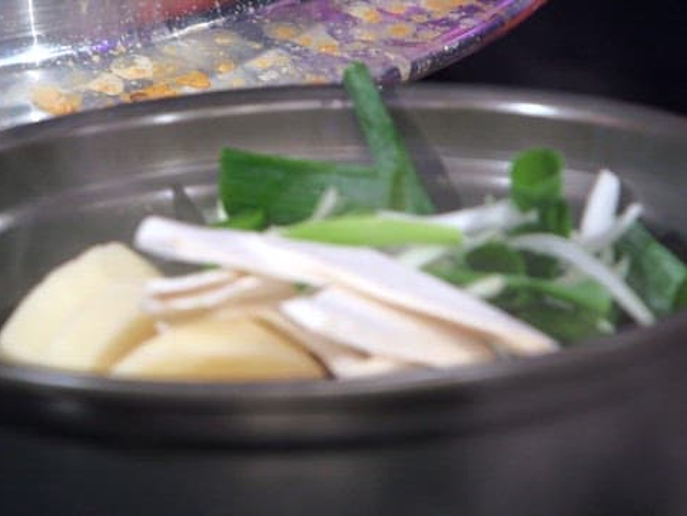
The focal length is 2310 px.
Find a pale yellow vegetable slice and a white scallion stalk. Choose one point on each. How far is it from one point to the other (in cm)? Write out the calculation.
Pale yellow vegetable slice: pixel (341, 274), depth ≈ 46.6 cm
White scallion stalk: pixel (587, 268), depth ≈ 48.9 cm
Difference in the image plane ≈ 5.3 cm
Depth difference = 48.9 - 46.6 = 2.3 cm
Total distance = sqrt(difference in the image plane^2 + depth difference^2) = sqrt(5.3^2 + 2.3^2) = 5.8 cm
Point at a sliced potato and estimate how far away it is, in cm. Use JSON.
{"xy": [218, 356], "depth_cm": 45.3}
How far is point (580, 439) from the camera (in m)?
0.44
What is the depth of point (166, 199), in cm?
55.1
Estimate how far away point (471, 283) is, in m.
0.48
